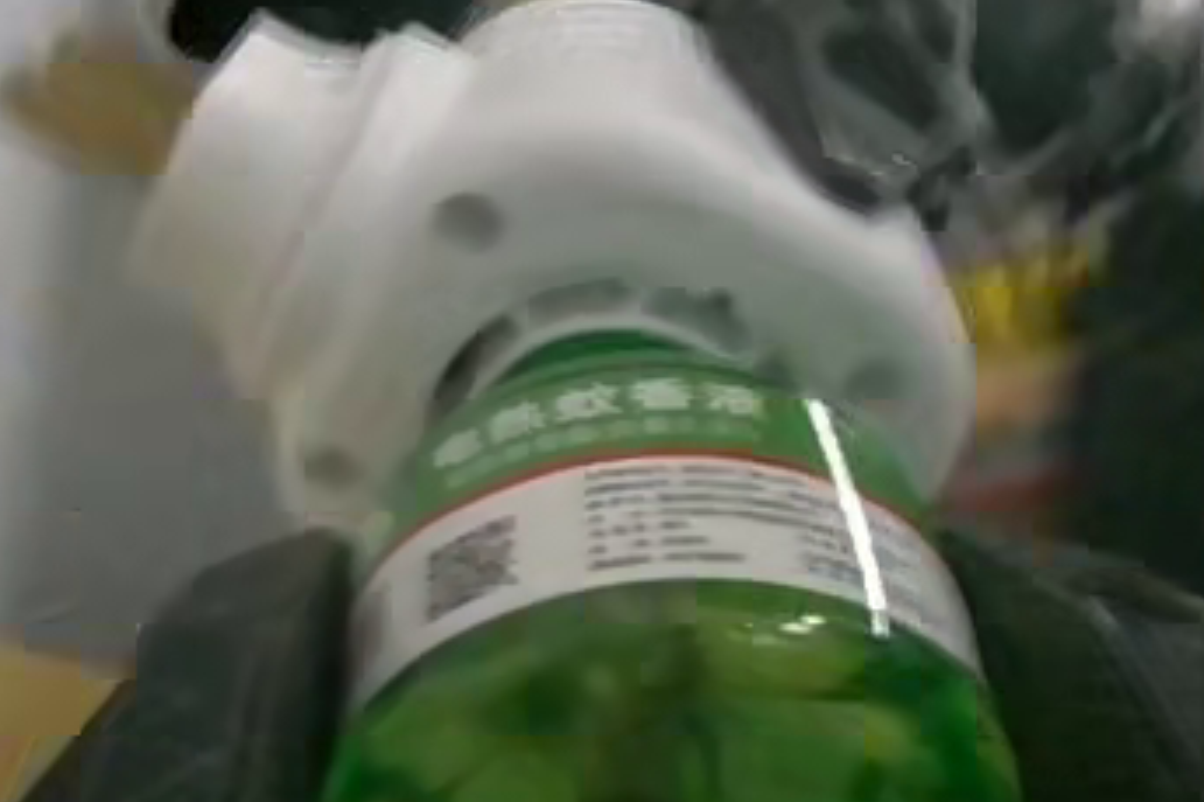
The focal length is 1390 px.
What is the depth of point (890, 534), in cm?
8.3
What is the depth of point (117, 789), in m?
0.067
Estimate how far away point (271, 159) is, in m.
0.115
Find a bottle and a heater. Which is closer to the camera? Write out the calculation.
Bottle: pixel (663, 737), depth ≈ 7.7 cm
Heater: pixel (568, 194), depth ≈ 10.9 cm
Comparison: 7.7 < 10.9
Closer: bottle
